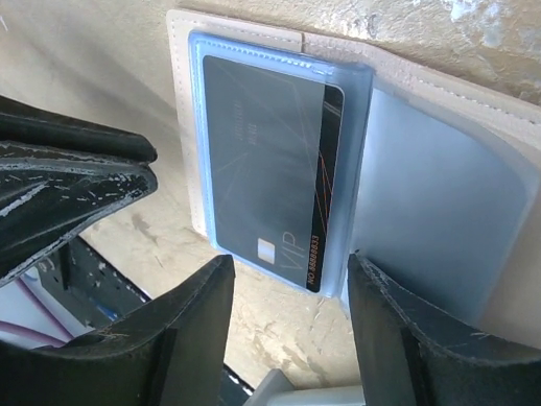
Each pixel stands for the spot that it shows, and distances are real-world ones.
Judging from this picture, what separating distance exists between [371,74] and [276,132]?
36mm

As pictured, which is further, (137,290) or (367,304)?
(137,290)

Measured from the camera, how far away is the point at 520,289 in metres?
0.126

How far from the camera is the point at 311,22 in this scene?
0.415 ft

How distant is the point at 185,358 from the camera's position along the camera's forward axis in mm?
84

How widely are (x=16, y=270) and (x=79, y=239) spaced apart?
0.168 m

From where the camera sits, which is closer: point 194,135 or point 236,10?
point 236,10

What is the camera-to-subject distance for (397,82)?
11.9 cm

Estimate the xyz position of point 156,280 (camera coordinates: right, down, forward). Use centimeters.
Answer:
(-7.6, 5.2, 27.8)

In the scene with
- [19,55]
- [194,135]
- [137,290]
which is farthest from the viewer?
[137,290]

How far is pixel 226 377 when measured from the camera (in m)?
0.281

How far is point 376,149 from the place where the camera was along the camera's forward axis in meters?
0.133

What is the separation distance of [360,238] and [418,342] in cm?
8.6

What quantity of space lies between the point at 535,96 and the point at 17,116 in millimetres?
160

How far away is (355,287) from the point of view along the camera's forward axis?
0.124 meters

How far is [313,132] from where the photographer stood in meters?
0.130

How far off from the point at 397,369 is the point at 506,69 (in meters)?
0.079

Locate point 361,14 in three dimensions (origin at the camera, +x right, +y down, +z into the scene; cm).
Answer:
(2.6, -5.4, 11.6)

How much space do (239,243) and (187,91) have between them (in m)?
0.068

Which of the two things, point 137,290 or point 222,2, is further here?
point 137,290

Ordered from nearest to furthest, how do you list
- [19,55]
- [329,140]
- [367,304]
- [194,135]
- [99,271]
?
[367,304]
[329,140]
[194,135]
[19,55]
[99,271]

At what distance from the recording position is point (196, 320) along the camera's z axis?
0.093 metres

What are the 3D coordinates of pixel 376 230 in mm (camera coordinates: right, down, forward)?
(39, 10, 149)
